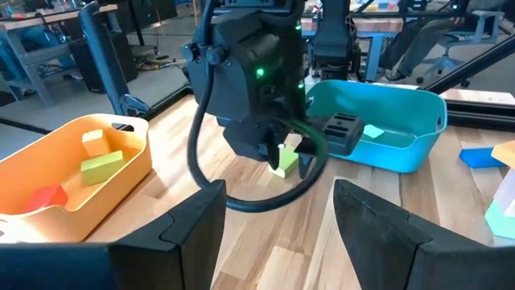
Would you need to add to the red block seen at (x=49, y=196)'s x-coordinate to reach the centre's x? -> Yes
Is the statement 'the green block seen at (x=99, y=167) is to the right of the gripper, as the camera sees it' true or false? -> False
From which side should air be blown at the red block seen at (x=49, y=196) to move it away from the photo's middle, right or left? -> Right
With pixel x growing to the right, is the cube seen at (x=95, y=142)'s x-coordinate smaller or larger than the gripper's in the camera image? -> Smaller
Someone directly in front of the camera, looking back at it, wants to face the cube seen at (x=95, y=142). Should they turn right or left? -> Right
